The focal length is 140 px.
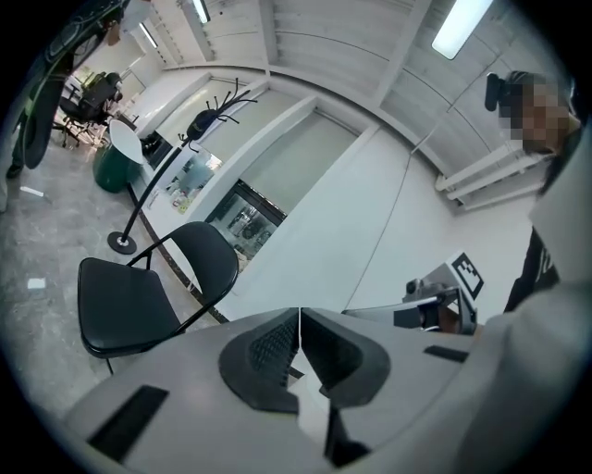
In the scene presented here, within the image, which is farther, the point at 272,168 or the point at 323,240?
the point at 272,168

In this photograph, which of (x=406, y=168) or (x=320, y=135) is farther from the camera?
(x=320, y=135)

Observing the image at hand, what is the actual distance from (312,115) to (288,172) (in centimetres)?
97.9

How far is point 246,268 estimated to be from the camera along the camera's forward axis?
1095 mm

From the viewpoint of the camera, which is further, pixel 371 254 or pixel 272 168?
pixel 272 168

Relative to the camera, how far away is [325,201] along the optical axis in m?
1.170

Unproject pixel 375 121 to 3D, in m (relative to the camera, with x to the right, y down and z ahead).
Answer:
(0.914, -1.415, 1.267)

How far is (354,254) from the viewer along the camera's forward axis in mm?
1110

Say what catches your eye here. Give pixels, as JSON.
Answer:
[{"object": "chair", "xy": [148, 297]}]

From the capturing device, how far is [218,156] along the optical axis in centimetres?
135.7

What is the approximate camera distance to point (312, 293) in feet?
3.541

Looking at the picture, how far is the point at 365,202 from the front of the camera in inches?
45.74

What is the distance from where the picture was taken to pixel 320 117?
1.470 meters

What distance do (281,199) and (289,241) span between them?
472 millimetres

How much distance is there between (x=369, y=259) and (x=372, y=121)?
161.5 centimetres

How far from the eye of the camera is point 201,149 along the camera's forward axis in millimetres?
1460

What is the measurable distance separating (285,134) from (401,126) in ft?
4.433

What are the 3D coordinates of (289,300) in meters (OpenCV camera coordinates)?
(-0.078, 0.505, 1.076)
